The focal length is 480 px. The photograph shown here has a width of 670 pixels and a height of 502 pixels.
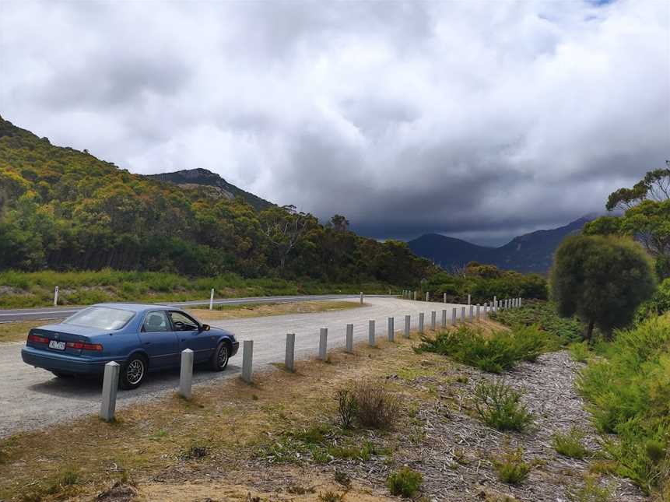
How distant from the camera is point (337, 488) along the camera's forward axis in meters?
5.27

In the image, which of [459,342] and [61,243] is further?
[61,243]

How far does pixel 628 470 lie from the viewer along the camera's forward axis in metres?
7.18

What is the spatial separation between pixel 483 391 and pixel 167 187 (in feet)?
192

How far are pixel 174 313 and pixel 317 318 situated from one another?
15.5 meters

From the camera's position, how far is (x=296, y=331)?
1900 centimetres

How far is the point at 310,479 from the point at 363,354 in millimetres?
8886

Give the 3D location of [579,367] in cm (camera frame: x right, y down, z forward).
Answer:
(946, 452, 1869)

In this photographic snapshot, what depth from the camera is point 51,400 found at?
24.8ft

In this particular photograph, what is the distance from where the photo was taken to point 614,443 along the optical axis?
8.84m

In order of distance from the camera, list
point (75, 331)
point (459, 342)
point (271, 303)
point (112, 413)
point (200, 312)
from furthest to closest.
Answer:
point (271, 303), point (200, 312), point (459, 342), point (75, 331), point (112, 413)

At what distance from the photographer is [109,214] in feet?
132

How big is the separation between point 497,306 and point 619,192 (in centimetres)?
2724

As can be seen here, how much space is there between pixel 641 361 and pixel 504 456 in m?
10.6

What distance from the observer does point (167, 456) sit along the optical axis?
5.76m

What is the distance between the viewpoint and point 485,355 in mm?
15415

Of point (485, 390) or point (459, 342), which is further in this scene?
point (459, 342)

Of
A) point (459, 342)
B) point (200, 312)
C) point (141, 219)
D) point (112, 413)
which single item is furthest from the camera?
point (141, 219)

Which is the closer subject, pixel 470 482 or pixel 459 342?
pixel 470 482

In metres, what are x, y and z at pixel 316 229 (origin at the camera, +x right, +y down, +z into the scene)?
(-2.85, -3.31, 73.50)

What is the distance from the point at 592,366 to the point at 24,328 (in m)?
18.7

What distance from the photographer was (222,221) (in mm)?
54929

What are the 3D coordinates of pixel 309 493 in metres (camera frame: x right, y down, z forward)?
(-0.27, 2.54, 5.06)
